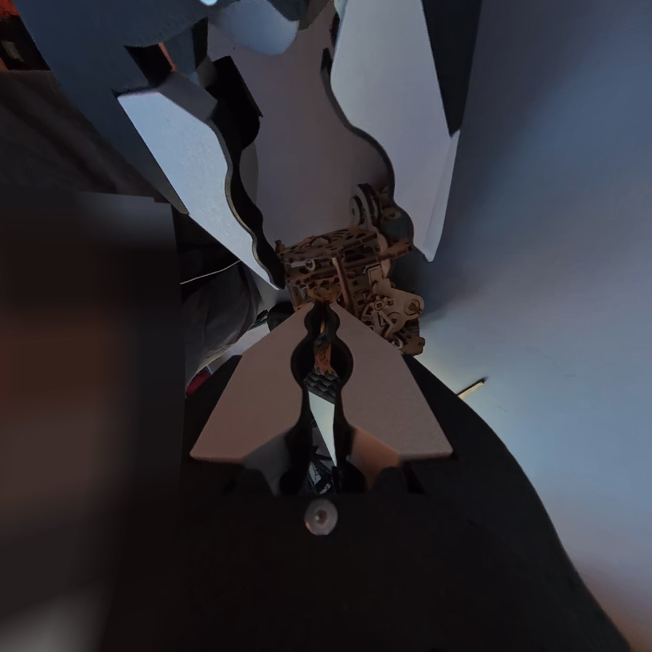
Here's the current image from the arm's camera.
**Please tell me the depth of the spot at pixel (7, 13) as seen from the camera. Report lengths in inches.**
65.3 in

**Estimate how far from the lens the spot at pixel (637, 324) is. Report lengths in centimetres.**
11.2 cm

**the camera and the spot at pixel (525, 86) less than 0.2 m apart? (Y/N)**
Y

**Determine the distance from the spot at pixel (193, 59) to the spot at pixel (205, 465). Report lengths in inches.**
4.0 in

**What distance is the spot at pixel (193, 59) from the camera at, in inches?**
2.7 in

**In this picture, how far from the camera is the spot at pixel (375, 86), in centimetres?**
7.2 cm

